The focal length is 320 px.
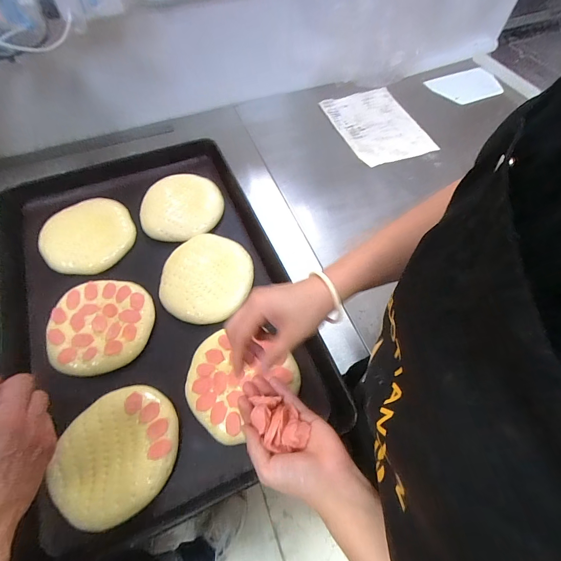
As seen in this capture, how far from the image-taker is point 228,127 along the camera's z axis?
28.94 inches

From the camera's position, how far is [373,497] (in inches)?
10.82

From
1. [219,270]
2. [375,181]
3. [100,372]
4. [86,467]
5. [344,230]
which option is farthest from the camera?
[375,181]

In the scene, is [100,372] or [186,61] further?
[186,61]

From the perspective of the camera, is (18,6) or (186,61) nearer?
(18,6)

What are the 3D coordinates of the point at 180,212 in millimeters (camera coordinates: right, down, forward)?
(-179, -123, 578)

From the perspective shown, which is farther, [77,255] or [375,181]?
[375,181]

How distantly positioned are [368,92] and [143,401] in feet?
2.887

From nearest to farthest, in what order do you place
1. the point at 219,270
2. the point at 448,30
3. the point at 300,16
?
the point at 219,270 < the point at 300,16 < the point at 448,30

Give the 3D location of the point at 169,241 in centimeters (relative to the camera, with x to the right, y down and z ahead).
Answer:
(-19.8, -6.9, 57.6)

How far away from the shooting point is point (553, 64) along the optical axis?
1272mm

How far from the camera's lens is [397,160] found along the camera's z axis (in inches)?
28.33

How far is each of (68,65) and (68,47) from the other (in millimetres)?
52

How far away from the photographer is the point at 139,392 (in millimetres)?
432

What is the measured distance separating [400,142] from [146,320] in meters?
0.661

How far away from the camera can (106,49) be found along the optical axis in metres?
0.614

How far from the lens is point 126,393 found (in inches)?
16.92

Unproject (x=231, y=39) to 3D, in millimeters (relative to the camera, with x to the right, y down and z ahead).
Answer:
(-115, -567, 757)

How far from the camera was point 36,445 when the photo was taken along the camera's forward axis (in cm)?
28.1

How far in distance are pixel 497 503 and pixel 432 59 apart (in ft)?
3.480

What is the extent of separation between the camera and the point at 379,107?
81.5cm

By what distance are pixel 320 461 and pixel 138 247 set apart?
457 mm

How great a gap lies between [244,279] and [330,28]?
66.7cm
